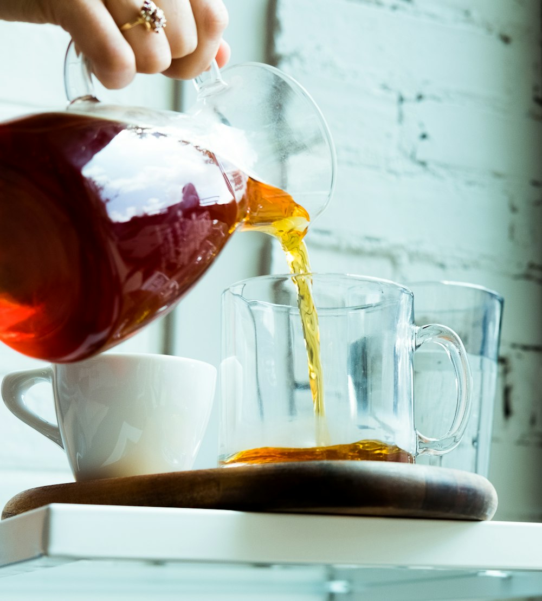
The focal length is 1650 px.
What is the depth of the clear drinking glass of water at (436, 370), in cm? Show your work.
Opposite edges: (454, 281), (437, 466)
Physical span: about 9.6 cm
Span in the image = sqrt((454 - 437)^2 + (466 - 281)^2) = 186 px
Depth = focal length * physical span / span in the image = 1650 * 9.6 / 186 = 85.2 cm
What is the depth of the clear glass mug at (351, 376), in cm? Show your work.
Opposite edges: (220, 368), (470, 368)
Physical span: about 10.8 cm
Span in the image = 470 - 220 = 250 px
Depth = focal length * physical span / span in the image = 1650 * 10.8 / 250 = 71.3 cm
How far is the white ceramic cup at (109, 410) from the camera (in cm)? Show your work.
Opposite edges: (4, 403), (215, 388)
Physical span: about 9.4 cm
Span in the image = sqrt((215 - 4)^2 + (403 - 388)^2) = 212 px
Depth = focal length * physical span / span in the image = 1650 * 9.4 / 212 = 73.2 cm
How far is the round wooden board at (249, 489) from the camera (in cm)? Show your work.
Opposite edges: (21, 493), (498, 496)
Physical span: about 18.8 cm
Span in the image = sqrt((498 - 21)^2 + (496 - 493)^2) = 477 px
Depth = focal length * physical span / span in the image = 1650 * 18.8 / 477 = 65.0 cm
